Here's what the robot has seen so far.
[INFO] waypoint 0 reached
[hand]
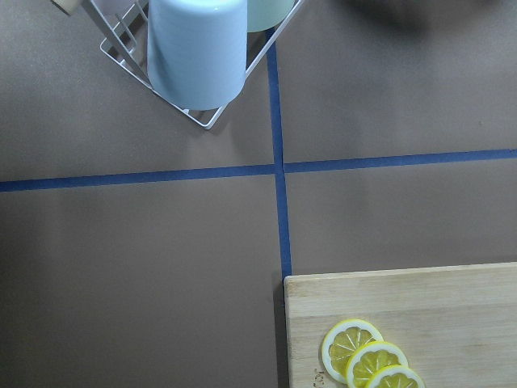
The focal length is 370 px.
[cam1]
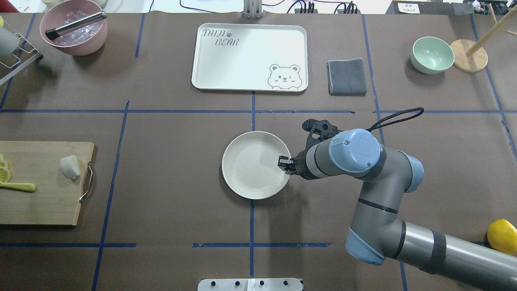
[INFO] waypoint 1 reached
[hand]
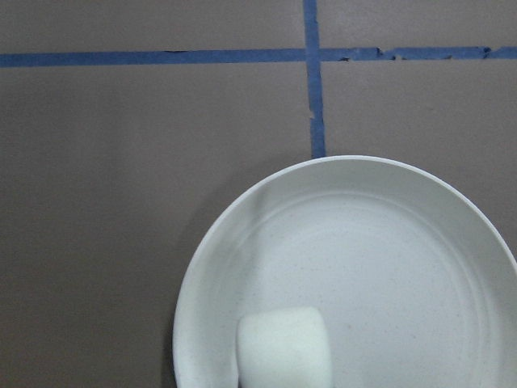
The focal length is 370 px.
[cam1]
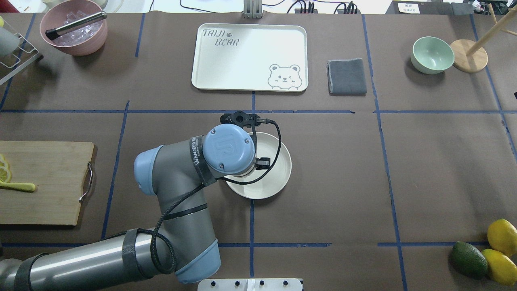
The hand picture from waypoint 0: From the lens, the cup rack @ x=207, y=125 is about 36 cm away.
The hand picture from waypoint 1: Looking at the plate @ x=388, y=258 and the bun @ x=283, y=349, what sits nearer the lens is the bun.
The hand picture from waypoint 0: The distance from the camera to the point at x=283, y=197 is 37 cm.
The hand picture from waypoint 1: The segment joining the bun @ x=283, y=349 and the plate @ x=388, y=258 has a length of 11 cm.
